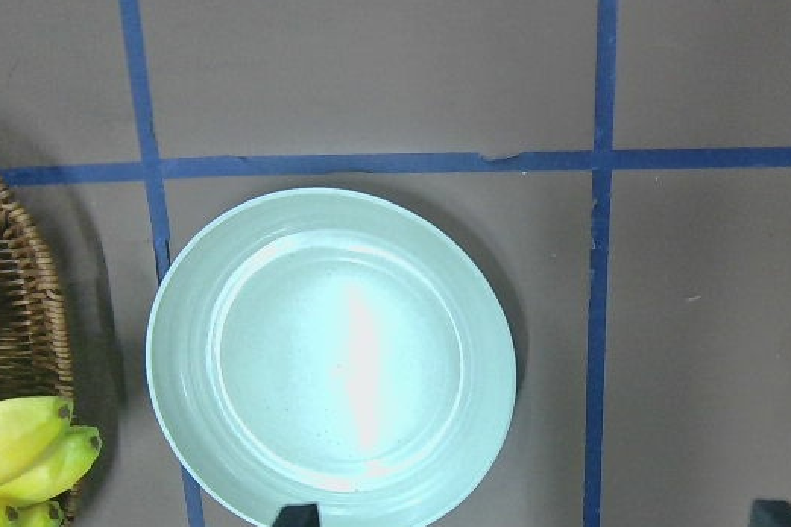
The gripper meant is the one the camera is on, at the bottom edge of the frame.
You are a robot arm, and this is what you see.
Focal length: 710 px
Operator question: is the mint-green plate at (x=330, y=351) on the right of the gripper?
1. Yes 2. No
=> 2.
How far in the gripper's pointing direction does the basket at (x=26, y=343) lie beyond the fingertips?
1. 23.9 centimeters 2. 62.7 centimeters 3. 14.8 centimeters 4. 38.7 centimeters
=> 1.
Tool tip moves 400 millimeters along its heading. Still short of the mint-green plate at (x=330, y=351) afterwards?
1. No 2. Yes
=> 1.
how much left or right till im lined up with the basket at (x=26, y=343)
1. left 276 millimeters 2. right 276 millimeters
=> 1.
